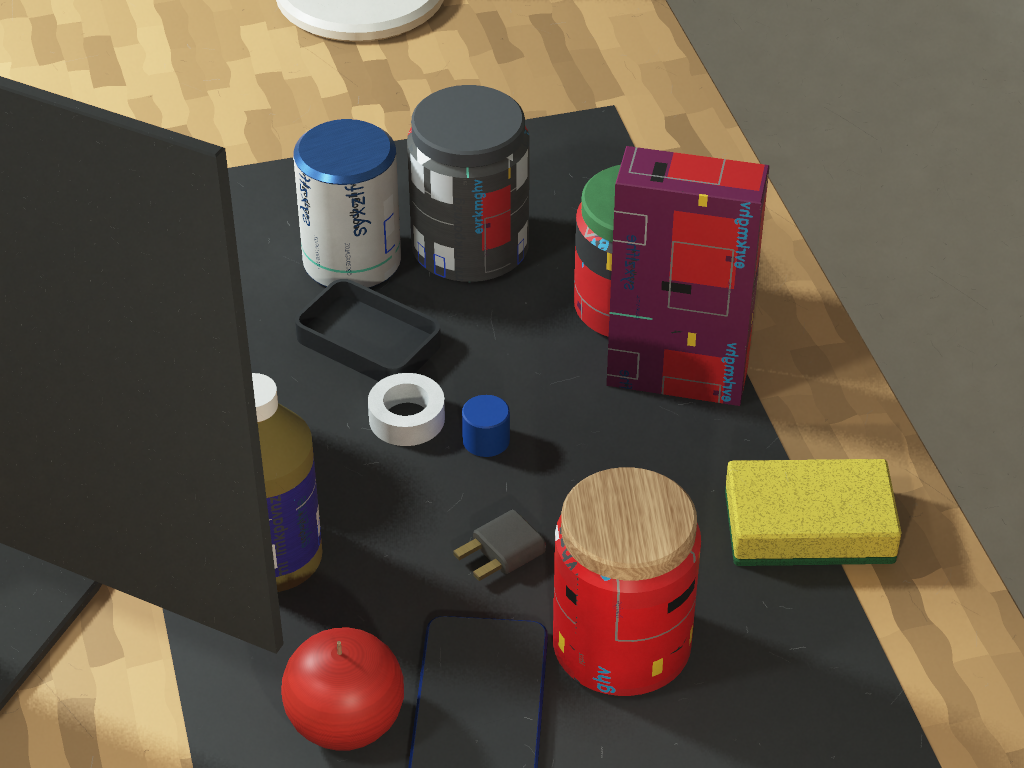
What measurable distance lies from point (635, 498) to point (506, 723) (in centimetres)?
16.0

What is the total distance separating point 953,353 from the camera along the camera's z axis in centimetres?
279.1

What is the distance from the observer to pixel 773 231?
64.99 inches

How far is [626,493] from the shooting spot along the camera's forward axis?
50.61 inches

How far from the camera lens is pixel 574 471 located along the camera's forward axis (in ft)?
4.82

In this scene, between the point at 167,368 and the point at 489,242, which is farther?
the point at 489,242

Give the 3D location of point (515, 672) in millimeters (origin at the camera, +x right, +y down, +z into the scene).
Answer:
(2, 179, 1335)

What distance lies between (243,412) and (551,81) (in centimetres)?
77.0

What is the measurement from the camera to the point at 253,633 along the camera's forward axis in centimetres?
121.7

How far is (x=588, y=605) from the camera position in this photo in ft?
4.18

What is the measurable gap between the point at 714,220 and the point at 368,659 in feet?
1.22

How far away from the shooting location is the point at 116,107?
69.38 inches

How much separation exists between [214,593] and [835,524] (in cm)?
42.2

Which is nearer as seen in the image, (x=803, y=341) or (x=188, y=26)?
(x=803, y=341)

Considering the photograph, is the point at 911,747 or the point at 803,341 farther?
the point at 803,341

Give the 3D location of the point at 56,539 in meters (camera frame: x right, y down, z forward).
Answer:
(-0.265, 0.090, 1.248)

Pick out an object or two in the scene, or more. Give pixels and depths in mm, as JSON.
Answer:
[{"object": "sponge", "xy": [812, 512], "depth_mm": 1402}]

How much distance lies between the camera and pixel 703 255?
1425 mm
